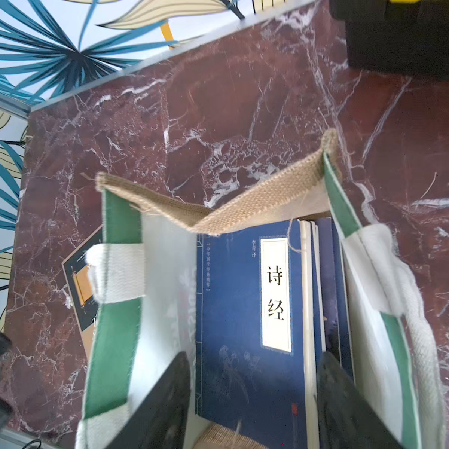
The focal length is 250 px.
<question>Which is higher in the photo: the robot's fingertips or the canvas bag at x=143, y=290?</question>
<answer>the canvas bag at x=143, y=290</answer>
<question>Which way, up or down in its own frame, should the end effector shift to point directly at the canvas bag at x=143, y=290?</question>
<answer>down</answer>
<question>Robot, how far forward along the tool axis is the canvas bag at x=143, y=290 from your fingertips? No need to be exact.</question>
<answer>9 cm</answer>
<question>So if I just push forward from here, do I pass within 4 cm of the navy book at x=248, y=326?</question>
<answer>no</answer>
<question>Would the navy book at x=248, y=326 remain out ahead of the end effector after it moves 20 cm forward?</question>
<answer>no</answer>
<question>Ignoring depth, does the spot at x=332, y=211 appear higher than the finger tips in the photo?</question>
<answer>yes</answer>
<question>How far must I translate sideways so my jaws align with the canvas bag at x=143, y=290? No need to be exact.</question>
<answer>8 cm left</answer>
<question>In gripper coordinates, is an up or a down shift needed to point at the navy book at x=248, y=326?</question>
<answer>down</answer>
